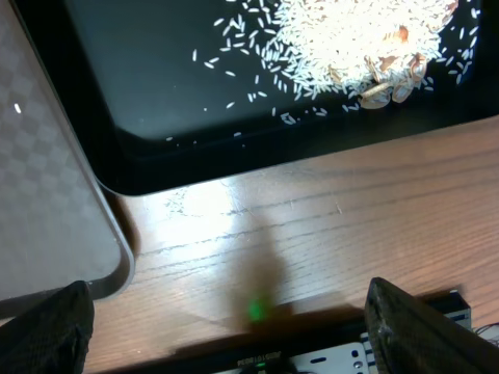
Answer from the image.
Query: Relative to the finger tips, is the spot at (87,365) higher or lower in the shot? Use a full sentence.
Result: In the shot, the spot at (87,365) appears lower than the finger tips.
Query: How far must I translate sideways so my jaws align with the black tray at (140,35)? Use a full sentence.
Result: Measured sideways from the fingers, the position of the black tray at (140,35) is 5.3 centimetres to the left.
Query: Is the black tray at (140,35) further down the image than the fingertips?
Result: No.
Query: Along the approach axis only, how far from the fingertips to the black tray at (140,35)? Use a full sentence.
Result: The gripper's remaining advance to be level with the black tray at (140,35) is 16.3 centimetres.
